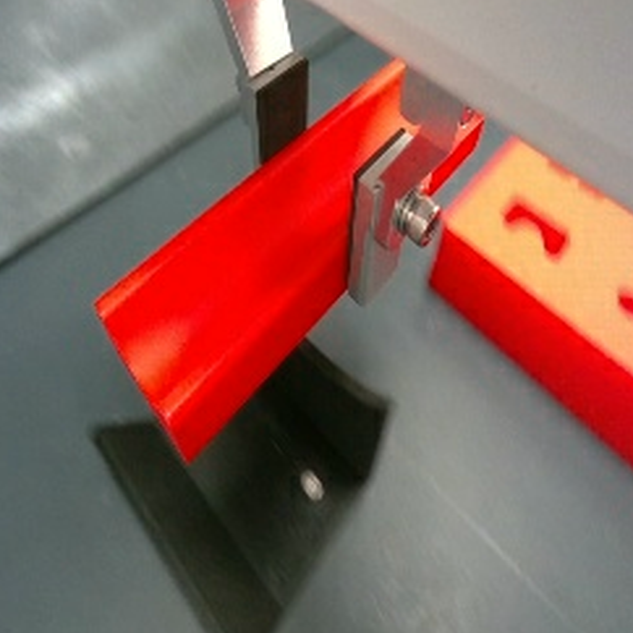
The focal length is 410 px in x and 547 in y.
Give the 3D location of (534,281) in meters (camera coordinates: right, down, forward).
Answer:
(0.138, -0.017, 0.261)

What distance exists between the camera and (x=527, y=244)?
0.28 meters

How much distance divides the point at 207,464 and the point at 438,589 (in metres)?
0.14

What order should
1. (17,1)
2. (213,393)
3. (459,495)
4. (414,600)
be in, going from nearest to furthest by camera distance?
(213,393) → (414,600) → (459,495) → (17,1)

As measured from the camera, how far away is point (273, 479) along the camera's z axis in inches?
9.45

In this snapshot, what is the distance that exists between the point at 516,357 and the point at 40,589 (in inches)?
12.21

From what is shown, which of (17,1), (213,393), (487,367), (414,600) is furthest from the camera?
(17,1)

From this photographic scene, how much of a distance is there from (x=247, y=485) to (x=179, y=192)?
0.22 m

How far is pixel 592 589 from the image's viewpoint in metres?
0.23

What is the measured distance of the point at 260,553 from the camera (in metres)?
0.22

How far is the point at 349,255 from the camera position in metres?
0.15

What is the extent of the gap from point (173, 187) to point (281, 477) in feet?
0.75

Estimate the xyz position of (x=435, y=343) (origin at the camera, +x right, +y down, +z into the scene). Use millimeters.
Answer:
(86, 15, 298)

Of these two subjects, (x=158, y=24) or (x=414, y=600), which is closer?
(x=414, y=600)

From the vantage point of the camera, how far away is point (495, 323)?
0.946ft

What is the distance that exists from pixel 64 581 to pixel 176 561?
79 millimetres

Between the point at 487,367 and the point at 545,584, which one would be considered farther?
the point at 487,367

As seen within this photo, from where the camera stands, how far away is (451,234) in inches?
11.12

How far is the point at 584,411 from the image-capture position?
0.27 m

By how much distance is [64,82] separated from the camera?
334 millimetres

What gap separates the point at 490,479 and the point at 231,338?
0.20 metres

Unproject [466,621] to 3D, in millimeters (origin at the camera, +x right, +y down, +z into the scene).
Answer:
(79, 121, 217)

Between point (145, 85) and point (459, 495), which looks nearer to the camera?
point (459, 495)
